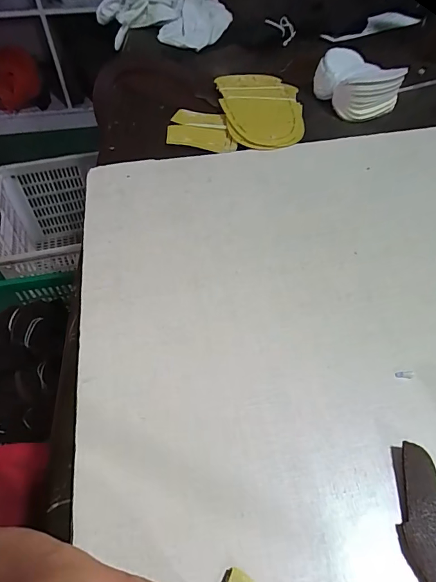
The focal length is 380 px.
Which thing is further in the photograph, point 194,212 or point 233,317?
point 194,212

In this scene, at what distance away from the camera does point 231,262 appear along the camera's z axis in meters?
0.33

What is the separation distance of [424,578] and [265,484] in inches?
3.46

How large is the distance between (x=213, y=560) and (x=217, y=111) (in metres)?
0.47

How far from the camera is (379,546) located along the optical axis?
20.2 centimetres

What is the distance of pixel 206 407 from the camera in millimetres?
251

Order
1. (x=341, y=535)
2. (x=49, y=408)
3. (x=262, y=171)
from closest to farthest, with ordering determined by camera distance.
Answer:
1. (x=341, y=535)
2. (x=262, y=171)
3. (x=49, y=408)

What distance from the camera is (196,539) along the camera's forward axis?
20.3cm

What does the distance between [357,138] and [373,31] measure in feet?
1.36

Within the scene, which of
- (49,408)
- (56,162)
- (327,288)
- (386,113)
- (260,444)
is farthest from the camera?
(56,162)

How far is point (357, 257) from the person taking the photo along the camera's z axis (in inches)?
13.11

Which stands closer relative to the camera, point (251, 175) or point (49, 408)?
point (251, 175)

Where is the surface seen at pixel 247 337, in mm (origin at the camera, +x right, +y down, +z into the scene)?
(22, 35, 286)

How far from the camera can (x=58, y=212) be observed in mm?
1383

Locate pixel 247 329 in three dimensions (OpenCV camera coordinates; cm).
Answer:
(2.2, 3.0, 29.0)

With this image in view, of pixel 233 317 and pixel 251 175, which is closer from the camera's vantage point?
pixel 233 317

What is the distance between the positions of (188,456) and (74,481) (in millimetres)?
66

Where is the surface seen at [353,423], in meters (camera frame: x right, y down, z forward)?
(0.087, 0.084, 0.242)

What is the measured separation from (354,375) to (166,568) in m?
0.16

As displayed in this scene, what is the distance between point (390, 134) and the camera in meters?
0.46

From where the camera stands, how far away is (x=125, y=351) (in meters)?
0.28

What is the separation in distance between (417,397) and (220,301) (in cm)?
15.4

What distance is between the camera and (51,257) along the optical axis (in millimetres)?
996
